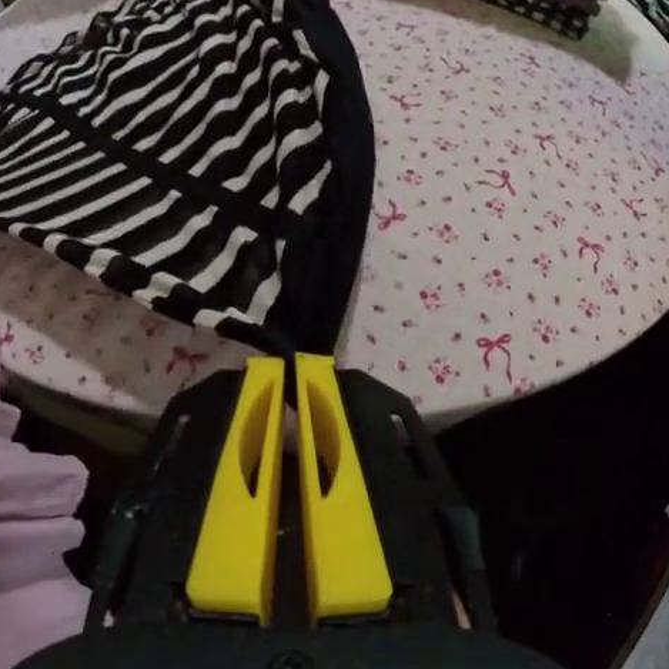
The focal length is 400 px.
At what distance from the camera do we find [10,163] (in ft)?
0.855

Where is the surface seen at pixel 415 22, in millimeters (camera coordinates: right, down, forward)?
(91, -317, 337)

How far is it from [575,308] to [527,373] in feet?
0.193

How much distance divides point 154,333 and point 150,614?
0.627 ft

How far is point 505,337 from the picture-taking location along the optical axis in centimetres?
22.4

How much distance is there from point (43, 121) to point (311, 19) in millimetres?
258

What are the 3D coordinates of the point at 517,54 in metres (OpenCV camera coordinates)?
(0.187, -0.276, 0.324)

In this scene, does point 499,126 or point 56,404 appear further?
point 499,126

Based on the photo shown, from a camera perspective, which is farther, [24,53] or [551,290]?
[24,53]

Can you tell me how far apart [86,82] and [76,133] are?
8.3 cm

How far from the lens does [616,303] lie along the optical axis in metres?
0.234

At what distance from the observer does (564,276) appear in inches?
9.40

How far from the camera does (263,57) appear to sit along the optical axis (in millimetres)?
282

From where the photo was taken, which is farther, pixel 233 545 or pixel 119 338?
pixel 119 338

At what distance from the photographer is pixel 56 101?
0.943 feet

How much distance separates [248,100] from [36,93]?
246mm

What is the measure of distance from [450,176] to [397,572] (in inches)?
10.26

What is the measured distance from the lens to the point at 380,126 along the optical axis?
0.278 m

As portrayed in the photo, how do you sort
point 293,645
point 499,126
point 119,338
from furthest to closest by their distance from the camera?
1. point 499,126
2. point 119,338
3. point 293,645

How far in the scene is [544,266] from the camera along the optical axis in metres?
0.241

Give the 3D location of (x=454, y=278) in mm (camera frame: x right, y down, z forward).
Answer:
(72, -34, 235)

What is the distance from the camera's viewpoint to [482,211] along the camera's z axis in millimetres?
253

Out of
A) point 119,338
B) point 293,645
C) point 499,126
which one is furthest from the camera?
point 499,126
